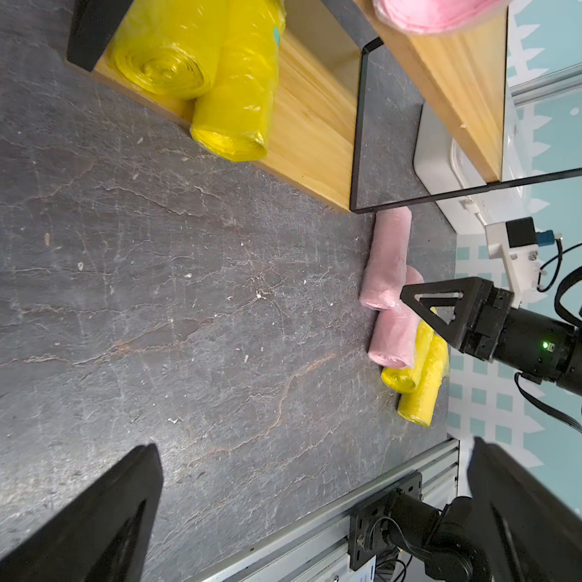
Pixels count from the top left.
Should the photographer's focus distance for the pink roll @ (385, 271) be set nearer or farther compared with that for the yellow roll @ (168, 37)? Return JSON. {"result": "farther"}
In a depth map where nearer surfaces are rendered brighter, which of the pink roll @ (385, 271) or the yellow roll @ (168, 37) would appear darker? Return JSON. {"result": "the pink roll"}
If the yellow roll @ (168, 37) were pulled directly toward the pink roll @ (385, 271), would it move to the right or left in the image? Return JSON. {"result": "right"}
Trimming the picture strip by strip from its bottom, does the pink roll @ (385, 271) survive longer than the yellow roll @ (168, 37)? Return JSON. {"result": "no"}
For someone standing across from the camera and looking straight back at it, is the yellow roll @ (168, 37) to the left or right of the pink roll @ (385, 271)? Return JSON. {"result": "right"}
